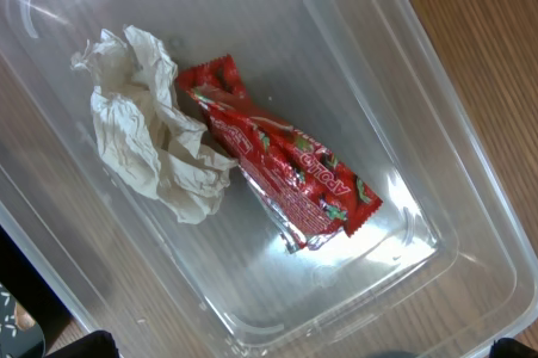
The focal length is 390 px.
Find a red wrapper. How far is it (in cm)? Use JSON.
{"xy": [320, 202], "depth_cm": 22.5}
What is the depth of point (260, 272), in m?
0.28
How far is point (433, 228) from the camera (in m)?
0.28
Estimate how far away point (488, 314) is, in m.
0.29
